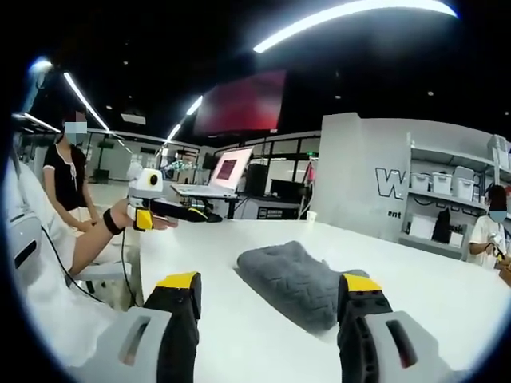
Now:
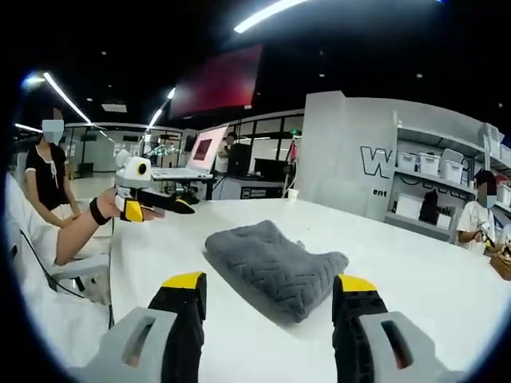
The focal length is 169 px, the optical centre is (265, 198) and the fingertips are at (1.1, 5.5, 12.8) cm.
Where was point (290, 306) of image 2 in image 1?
[321, 315]
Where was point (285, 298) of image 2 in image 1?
[317, 308]
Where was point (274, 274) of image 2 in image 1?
[306, 288]
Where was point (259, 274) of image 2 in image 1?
[294, 287]
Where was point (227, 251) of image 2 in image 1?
[260, 268]
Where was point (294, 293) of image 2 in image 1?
[325, 303]
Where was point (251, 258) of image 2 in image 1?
[285, 274]
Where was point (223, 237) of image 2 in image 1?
[254, 255]
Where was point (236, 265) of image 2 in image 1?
[271, 280]
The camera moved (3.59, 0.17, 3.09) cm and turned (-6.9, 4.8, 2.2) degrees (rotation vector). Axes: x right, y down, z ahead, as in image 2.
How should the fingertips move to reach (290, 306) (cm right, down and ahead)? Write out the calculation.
In image 1: (321, 315)
Lens distortion: too large to triangulate
Estimated depth ≈ 17.1 cm
Right of the camera ≈ 3.0 cm
Down from the camera ≈ 13.0 cm
From the fingertips = (right, down, depth) - fingertips = (3.0, 13.0, 17.1) - (1.1, 5.5, 12.8) = (1.9, 7.5, 4.3) cm
Between the fingers? no
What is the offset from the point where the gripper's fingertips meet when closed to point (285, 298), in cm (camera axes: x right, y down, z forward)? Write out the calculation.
In image 1: (317, 308)
Lens distortion: too large to triangulate
Estimated depth ≈ 17.9 cm
Right of the camera ≈ 2.4 cm
Down from the camera ≈ 12.1 cm
From the fingertips = (right, down, depth) - fingertips = (2.4, 12.1, 17.9) - (1.1, 5.5, 12.8) = (1.3, 6.6, 5.1) cm
Between the fingers? no
